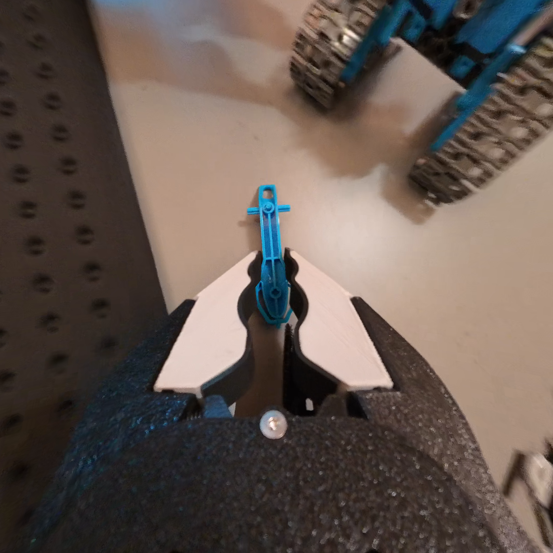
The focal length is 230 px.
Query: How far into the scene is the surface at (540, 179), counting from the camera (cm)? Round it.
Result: Approx. 20 centimetres.
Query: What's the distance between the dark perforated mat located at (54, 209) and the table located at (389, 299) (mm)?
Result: Approx. 214 millimetres.
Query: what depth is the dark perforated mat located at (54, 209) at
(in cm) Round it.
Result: Approx. 13 centimetres.
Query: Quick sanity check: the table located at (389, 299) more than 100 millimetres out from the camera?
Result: Yes.
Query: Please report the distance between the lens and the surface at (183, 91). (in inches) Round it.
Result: Approx. 7 inches.
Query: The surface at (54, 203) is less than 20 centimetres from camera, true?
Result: Yes.
